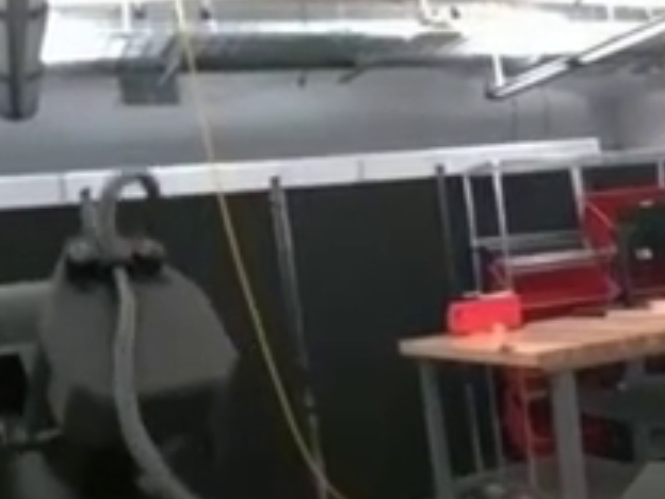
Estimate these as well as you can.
Is pixel (605, 324) or pixel (609, 71) the nearer one? Use a full sentence.
Answer:
Of pixel (605, 324) and pixel (609, 71), the camera is closer to pixel (605, 324).
What depth would a depth sensor at the camera report for pixel (442, 219)? Use a full sentence.
Answer:
From the lens, pixel (442, 219) is about 5.36 m away.
Tell me the distance from the viewpoint to pixel (7, 142). Use a full sentence.
Answer:
The estimated depth of pixel (7, 142) from the camera is 5.44 m.
